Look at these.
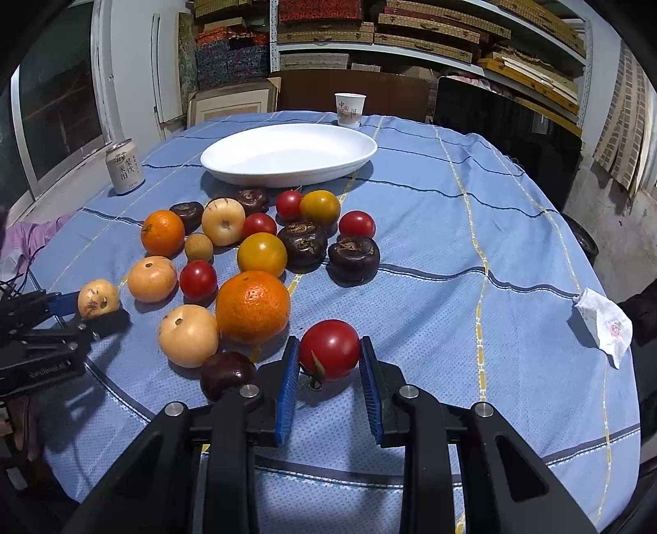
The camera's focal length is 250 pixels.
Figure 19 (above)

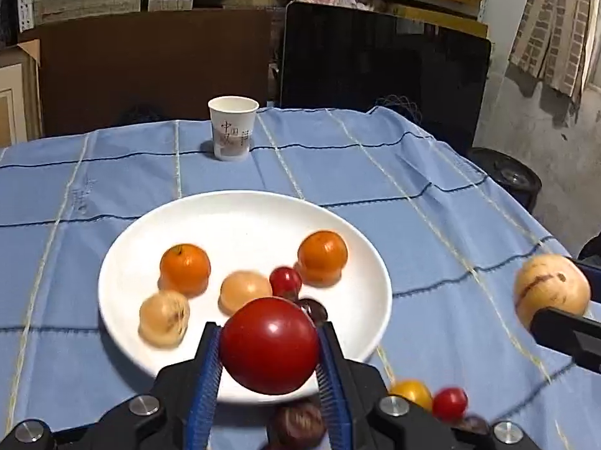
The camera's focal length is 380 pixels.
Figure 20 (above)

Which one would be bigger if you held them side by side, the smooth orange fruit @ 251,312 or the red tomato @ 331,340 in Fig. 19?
the smooth orange fruit
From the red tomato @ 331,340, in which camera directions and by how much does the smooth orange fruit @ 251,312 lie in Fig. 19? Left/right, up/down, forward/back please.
left 4.3 cm; up 0.9 cm; forward 2.0 cm
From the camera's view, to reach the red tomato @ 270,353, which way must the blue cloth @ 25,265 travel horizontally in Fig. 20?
right
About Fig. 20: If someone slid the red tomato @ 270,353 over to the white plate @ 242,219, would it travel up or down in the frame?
up
